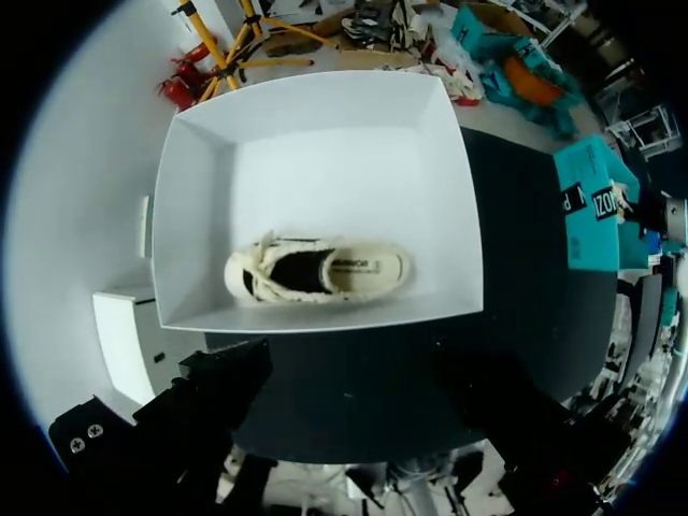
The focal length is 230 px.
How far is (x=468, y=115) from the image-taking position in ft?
3.645

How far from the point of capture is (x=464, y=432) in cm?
34.9

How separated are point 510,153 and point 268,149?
47.5 centimetres

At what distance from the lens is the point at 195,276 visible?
0.287 meters

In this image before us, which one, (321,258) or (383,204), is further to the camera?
(383,204)

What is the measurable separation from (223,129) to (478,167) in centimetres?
45.0

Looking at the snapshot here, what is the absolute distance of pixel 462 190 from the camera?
222 millimetres

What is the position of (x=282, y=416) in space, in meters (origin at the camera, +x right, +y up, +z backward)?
(-0.129, -0.287, -0.345)

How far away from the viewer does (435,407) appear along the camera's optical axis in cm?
34.7

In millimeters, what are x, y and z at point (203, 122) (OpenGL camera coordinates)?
(-221, 215, -238)

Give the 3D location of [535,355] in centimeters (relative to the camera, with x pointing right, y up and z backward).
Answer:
(41.2, -20.2, -34.9)

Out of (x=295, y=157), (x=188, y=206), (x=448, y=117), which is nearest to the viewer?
(x=448, y=117)

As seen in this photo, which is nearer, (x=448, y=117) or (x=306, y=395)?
(x=448, y=117)

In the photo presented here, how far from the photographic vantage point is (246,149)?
33.7cm

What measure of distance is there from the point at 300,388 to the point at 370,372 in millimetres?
124

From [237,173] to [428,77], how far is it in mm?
334

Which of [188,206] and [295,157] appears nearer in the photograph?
[188,206]

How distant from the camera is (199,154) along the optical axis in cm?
28.0

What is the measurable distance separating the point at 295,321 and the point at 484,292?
314 mm

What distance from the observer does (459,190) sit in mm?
230

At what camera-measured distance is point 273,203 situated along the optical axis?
0.339 meters

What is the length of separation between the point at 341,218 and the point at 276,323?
18.4 centimetres

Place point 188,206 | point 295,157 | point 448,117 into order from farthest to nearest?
point 295,157 → point 188,206 → point 448,117
